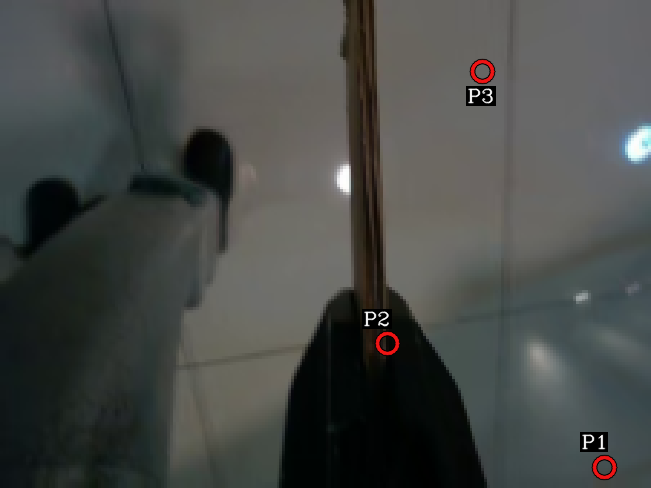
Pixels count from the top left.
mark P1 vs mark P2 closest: Mark P2.
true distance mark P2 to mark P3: 0.68 m.
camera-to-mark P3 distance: 0.64 m.
